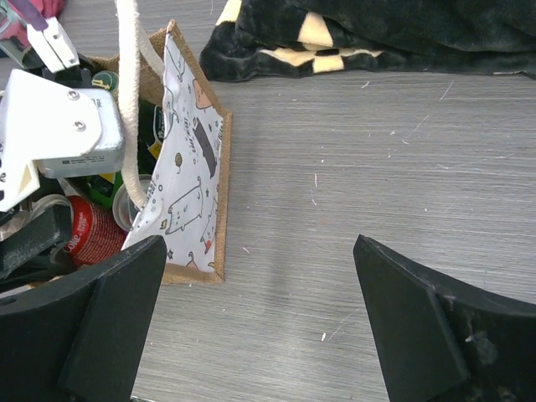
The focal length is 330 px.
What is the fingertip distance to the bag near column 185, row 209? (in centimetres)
15.9 cm
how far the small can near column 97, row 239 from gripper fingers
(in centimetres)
18.6 cm
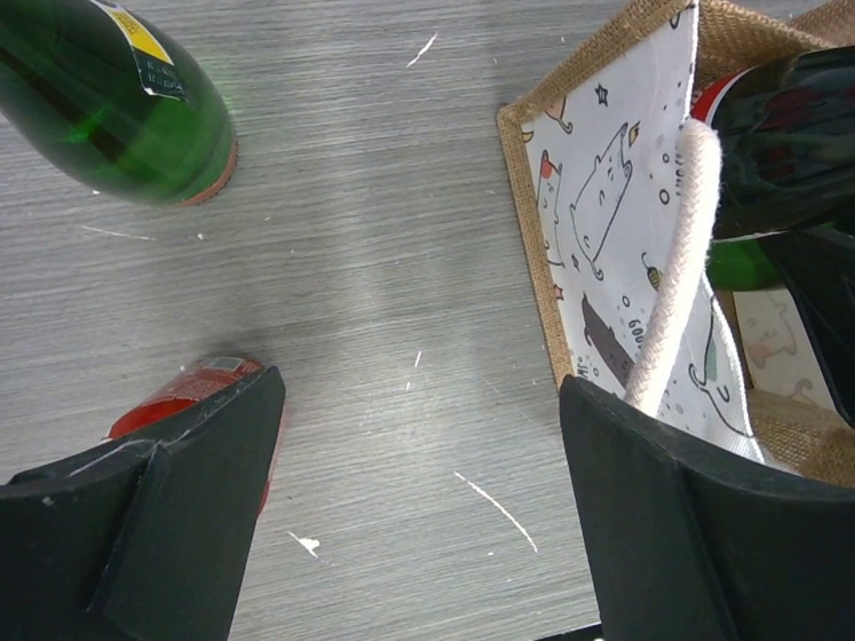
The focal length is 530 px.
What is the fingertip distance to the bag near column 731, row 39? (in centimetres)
14.9 cm
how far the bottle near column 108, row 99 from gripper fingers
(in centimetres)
12.4 cm
